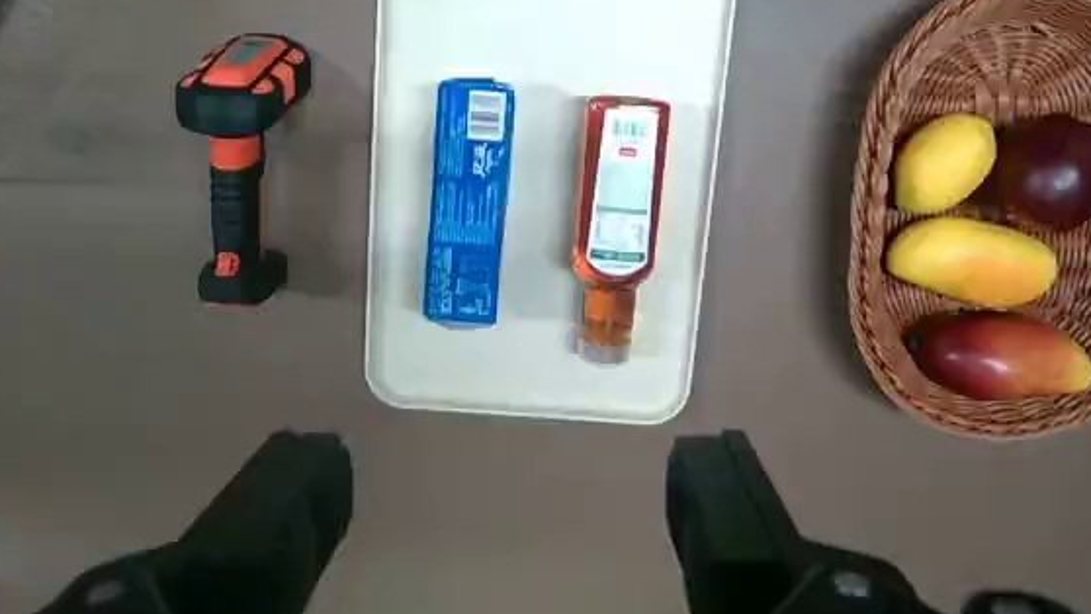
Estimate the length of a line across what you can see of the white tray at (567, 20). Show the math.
Real span ~ 26.7 cm
Opposite edges: (371, 163), (713, 187)
Span in pixels = sqrt((713 - 371)**2 + (187 - 163)**2) = 343 px
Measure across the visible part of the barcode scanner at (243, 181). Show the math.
Real span ~ 19.1 cm
Opposite edges: (243, 36), (243, 304)
Span in pixels = 304 - 36 = 268 px
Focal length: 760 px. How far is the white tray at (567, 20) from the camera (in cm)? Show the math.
Distance from the camera = focal length * real span / span in pixels = 760 * 26.7 / 343 = 59.2 cm
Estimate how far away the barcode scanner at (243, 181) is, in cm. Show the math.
Distance from the camera = focal length * real span / span in pixels = 760 * 19.1 / 268 = 54.2 cm
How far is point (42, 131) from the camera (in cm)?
58.5
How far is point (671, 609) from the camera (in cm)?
66.3
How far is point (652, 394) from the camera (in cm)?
62.6
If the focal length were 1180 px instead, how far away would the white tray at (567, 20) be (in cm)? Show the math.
Distance from the camera = focal length * real span / span in pixels = 1180 * 26.7 / 343 = 91.9 cm
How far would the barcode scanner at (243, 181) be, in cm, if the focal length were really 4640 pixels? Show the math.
Distance from the camera = focal length * real span / span in pixels = 4640 * 19.1 / 268 = 330.7 cm
